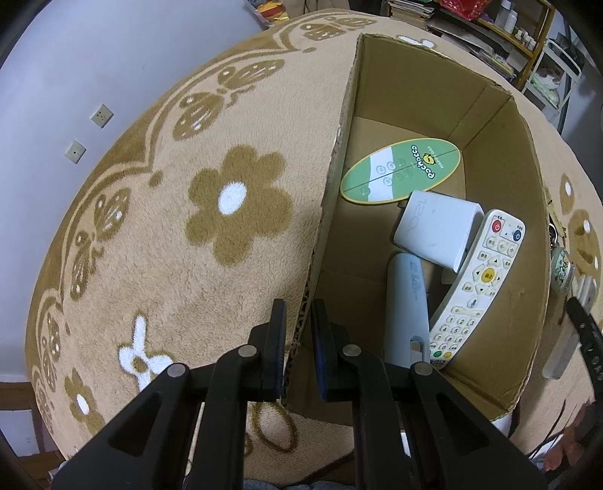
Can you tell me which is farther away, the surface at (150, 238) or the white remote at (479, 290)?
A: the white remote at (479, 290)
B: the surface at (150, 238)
B: the surface at (150, 238)
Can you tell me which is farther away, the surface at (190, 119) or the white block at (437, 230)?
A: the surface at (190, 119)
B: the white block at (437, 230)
A: the surface at (190, 119)
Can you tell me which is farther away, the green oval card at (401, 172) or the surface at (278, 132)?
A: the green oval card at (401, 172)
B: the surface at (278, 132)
B: the surface at (278, 132)
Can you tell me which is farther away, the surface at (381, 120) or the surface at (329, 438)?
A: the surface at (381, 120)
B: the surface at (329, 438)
A: the surface at (381, 120)
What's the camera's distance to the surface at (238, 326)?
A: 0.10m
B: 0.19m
B: 0.19m
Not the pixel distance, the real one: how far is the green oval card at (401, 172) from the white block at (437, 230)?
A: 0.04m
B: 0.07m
B: 0.07m
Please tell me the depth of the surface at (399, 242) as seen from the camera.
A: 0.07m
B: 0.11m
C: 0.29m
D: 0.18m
D: 0.18m
